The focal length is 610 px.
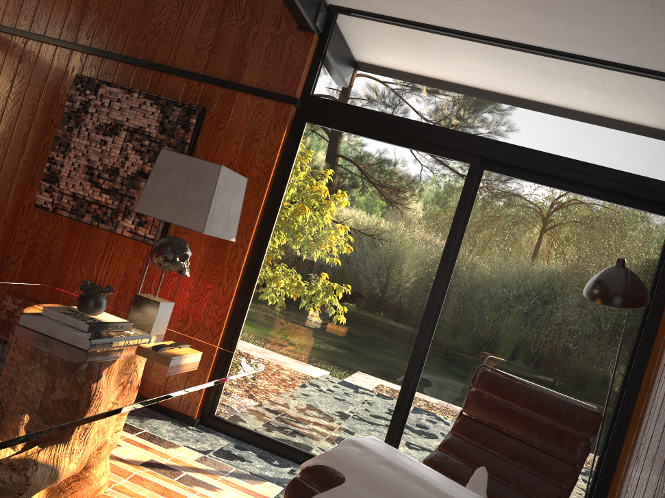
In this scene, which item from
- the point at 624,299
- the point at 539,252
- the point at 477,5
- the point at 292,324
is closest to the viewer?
the point at 624,299

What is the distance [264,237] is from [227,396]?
952 mm

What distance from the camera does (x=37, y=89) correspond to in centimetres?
393

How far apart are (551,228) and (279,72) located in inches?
69.7

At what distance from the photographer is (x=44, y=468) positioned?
194 cm

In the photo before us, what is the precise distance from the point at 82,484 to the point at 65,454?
256 millimetres

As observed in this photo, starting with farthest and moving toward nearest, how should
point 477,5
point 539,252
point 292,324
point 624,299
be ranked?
point 292,324 → point 539,252 → point 477,5 → point 624,299

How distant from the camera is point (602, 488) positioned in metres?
3.01

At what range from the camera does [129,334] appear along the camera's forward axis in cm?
217

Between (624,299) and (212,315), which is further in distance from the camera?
(212,315)

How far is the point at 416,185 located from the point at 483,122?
1.63 ft

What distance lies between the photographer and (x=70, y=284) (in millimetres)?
3746

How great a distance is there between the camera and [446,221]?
3330 millimetres

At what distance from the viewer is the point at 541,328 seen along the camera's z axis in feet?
10.5

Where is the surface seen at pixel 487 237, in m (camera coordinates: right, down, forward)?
(0.85, -0.07, 3.31)

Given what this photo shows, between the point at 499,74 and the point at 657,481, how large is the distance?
2139 mm

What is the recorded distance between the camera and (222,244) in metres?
3.54

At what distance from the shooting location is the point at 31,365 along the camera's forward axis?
163 cm

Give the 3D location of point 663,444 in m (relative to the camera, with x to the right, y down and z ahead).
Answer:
(1.36, 0.80, 2.47)

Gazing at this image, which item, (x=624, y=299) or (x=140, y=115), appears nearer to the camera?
(x=624, y=299)

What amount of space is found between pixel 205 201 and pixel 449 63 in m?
1.78

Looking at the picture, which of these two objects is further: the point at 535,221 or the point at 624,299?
the point at 535,221

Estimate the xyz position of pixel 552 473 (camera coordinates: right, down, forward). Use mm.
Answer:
(890, 910, 2440)
